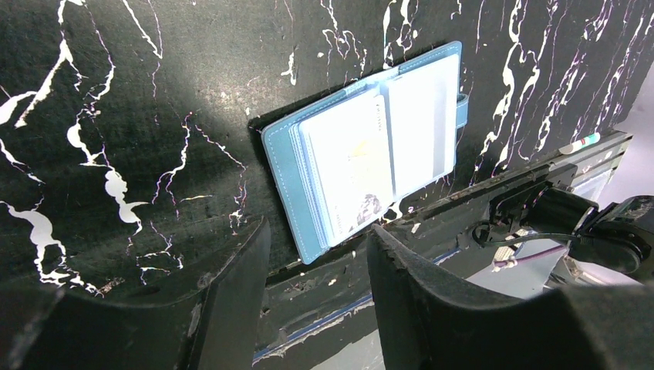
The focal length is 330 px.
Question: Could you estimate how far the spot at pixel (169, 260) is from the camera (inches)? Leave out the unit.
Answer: 7.2

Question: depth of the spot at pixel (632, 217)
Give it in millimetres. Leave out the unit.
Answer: 334

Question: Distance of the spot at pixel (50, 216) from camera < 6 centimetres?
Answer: No.

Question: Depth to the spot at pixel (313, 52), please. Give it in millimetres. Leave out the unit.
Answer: 178

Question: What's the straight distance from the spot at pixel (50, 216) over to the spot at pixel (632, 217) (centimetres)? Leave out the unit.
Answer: 47.4

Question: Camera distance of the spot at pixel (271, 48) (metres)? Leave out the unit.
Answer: 0.164

